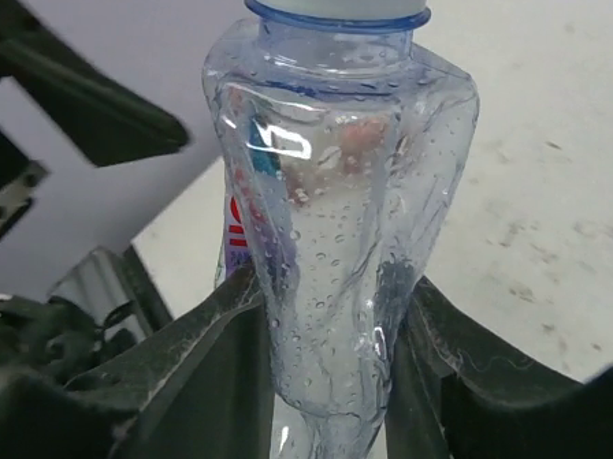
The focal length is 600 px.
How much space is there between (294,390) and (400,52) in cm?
6.8

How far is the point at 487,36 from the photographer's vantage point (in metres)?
0.615

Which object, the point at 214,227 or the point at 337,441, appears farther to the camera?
the point at 214,227

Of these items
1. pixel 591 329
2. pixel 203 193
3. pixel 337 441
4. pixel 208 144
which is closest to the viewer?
pixel 337 441

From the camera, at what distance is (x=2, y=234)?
0.863ft

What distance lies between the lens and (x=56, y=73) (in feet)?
0.754

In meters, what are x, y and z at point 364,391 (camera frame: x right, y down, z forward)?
(0.012, 0.032, 0.118)

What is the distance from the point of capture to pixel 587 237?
408mm

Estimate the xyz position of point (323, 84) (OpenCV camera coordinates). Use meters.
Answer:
(0.003, -0.025, 0.099)

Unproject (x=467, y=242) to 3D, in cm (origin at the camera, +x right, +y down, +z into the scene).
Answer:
(12.8, 1.0, 46.6)

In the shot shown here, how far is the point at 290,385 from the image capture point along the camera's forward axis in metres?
0.119

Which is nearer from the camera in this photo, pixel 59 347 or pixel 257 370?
pixel 257 370

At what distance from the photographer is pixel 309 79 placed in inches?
3.91

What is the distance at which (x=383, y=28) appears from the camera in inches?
3.83

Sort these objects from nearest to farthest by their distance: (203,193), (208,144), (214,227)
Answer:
(214,227)
(203,193)
(208,144)

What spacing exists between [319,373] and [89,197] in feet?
2.299

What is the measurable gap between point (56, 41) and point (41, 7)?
1.560ft

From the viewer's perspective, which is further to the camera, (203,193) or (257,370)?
(203,193)

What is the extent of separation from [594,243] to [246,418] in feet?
1.185

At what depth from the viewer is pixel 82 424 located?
0.044 meters

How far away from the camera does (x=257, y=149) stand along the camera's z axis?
0.101 meters

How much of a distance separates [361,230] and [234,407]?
0.120 feet

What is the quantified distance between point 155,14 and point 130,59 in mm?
61
